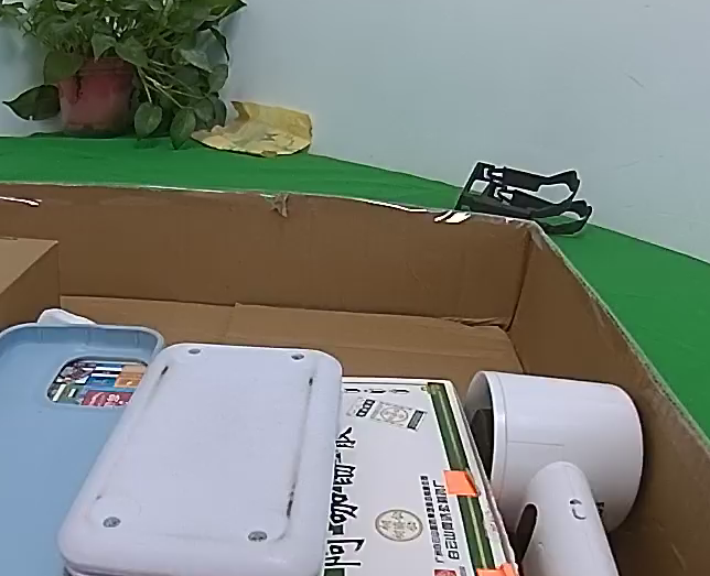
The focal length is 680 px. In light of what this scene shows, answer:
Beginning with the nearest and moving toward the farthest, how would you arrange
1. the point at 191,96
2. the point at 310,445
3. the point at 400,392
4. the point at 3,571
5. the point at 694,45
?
the point at 3,571
the point at 310,445
the point at 400,392
the point at 694,45
the point at 191,96

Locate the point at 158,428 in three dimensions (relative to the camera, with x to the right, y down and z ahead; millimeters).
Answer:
(-57, 40, 186)

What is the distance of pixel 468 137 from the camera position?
3.055 ft

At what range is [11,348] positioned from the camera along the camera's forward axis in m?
0.25

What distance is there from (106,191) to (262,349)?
20.6cm

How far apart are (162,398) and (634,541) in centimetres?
16.3

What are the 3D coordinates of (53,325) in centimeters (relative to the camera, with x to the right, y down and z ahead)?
(-12.3, 1.3, 25.8)

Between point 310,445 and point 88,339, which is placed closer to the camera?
point 310,445

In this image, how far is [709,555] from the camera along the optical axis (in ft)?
0.53

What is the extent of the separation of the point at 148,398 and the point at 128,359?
0.06m

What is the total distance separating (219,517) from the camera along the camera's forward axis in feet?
0.50

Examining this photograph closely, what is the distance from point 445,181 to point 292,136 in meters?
0.27

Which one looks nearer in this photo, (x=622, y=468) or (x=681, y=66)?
(x=622, y=468)

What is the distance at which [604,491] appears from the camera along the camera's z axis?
0.682 feet

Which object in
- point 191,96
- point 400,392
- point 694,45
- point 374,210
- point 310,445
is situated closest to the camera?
point 310,445

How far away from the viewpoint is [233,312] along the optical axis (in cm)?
40.2

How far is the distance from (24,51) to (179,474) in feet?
3.85

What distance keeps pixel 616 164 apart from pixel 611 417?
0.70 metres

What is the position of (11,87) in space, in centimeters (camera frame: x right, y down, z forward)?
(-61.1, -38.5, 108.6)

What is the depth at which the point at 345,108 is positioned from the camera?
101.0 cm

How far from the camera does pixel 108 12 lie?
100.1 cm

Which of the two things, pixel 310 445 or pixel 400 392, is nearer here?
pixel 310 445

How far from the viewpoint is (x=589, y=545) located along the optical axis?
17.3cm
